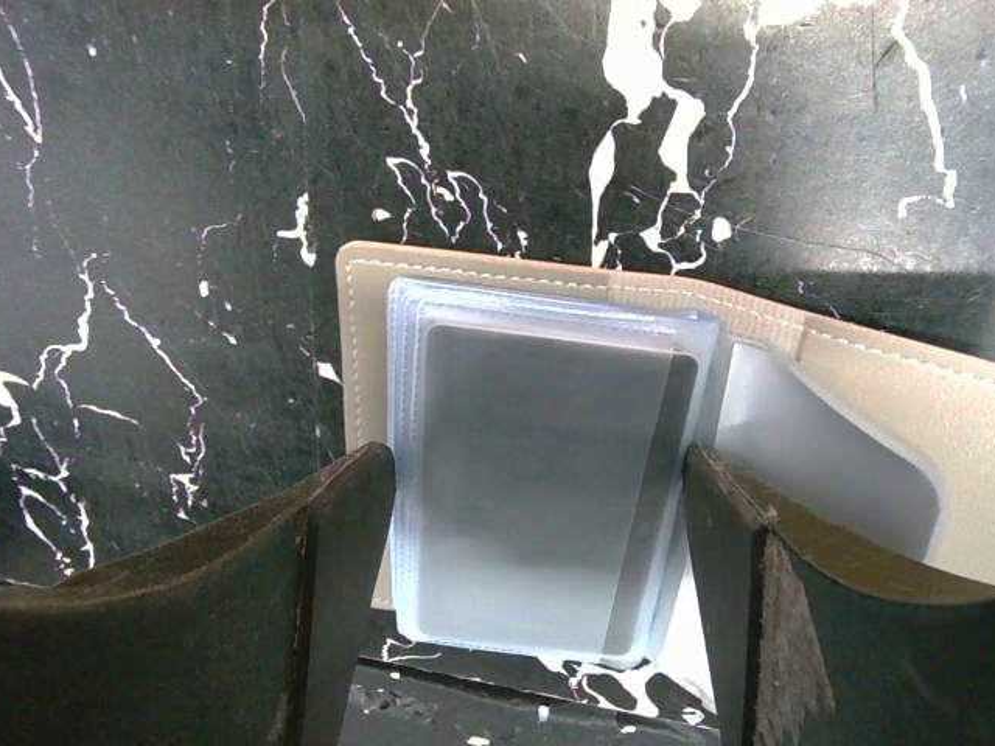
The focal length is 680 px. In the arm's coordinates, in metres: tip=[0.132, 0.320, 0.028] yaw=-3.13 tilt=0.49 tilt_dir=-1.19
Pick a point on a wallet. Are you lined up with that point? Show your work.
Wallet: at (988, 465)
Going straight down, the gripper lands at: (534, 459)
Offset right in the picture ≈ 0.098 m
Offset up in the picture ≈ 0.000 m
Picture right, in the arm's axes = (cos(yaw), sin(yaw)) = (cos(-3.13), sin(-3.13)) = (-1.000, -0.012)
Picture up, in the arm's axes = (-sin(yaw), cos(yaw)) = (0.012, -1.000)
Move = offset right × picture right + offset up × picture up = 0.098 × (-1.000, -0.012) + 0.000 × (0.012, -1.000) = (-0.098, -0.001) m
Target = tip + move = (0.132, 0.320) + (-0.098, -0.001) = (0.034, 0.319) m
Length of the move = √((-0.098)² + (-0.001)²) = 0.098 m
Lined up (within 0.02 m)? 0.098 ≥ 0.02, so no
